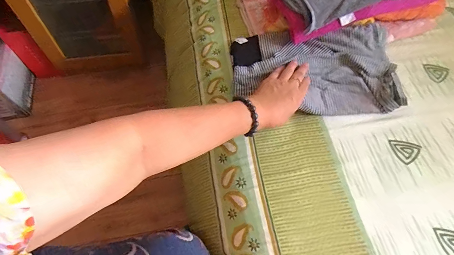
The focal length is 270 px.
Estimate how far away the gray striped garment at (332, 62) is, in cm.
52.8
